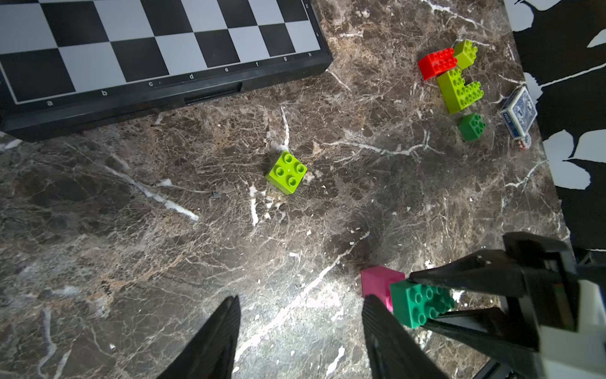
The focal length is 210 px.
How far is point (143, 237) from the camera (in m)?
0.182
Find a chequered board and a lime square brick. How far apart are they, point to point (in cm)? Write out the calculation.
Chequered board: at (74, 46), depth ~ 15.5 cm
Lime square brick: at (285, 175), depth ~ 21.8 cm
Difference in the image plane ~ 17.4 cm
Depth difference = 21.8 - 15.5 = 6.3 cm
Straight-line distance = sqrt(difference in the image plane**2 + depth difference**2) = sqrt(17.4**2 + 6.3**2) = 18.5 cm
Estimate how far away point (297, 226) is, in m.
0.238
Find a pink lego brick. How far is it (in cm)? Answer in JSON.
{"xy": [379, 277], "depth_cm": 23.2}
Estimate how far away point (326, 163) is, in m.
0.261
